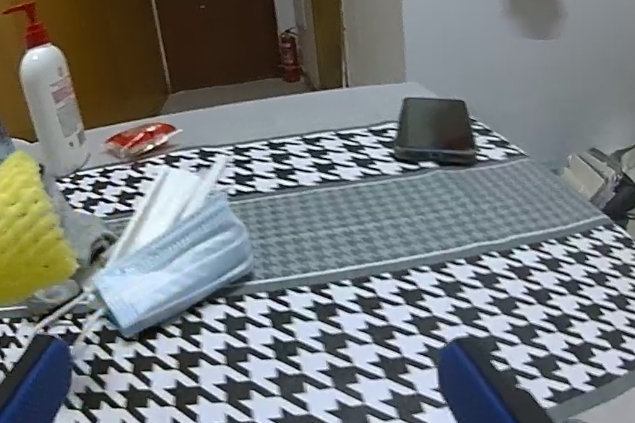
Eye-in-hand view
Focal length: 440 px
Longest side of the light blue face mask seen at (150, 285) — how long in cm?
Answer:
9.2 cm.
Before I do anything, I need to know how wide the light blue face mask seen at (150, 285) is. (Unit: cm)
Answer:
4.4 cm.
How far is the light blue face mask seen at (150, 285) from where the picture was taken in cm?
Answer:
24.0 cm.
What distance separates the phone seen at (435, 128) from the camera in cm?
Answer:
40.6 cm.
